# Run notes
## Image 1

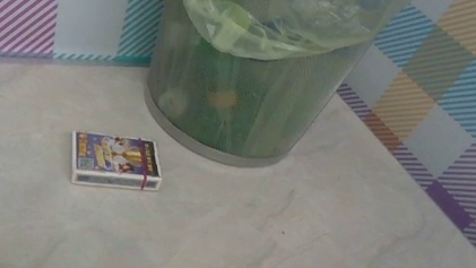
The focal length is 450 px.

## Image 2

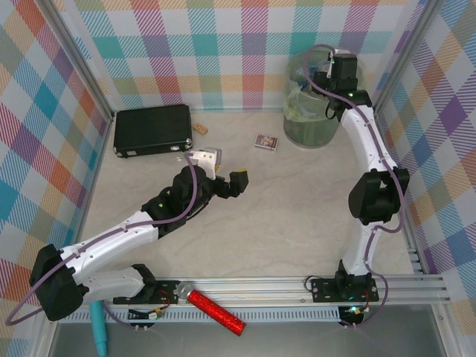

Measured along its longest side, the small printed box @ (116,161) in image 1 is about 8.6 cm.
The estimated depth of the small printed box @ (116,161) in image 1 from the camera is 44.5 cm.
